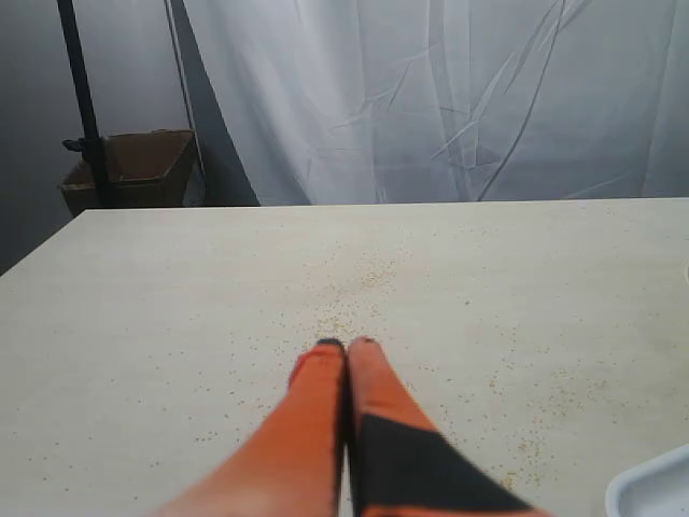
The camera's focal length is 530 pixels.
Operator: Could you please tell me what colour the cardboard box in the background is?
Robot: The cardboard box is brown.
Operator: The spot at pixel [506, 149] closer than 0.46 metres to the lens? Write 1 for yes and 0 for no.
Robot: 0
Operator: Compare the depth of the spot at pixel [436, 363] and the spot at pixel [533, 56]. Which is farther?
Robot: The spot at pixel [533, 56] is the more distant one.
Operator: Camera-to-dark pole @ [84, 101] range in m?
Robot: About 0.848 metres.
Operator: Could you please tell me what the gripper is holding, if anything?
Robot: The gripper does not appear to be holding anything.
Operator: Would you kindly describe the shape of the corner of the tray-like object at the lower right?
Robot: Its visible corner is rounded.
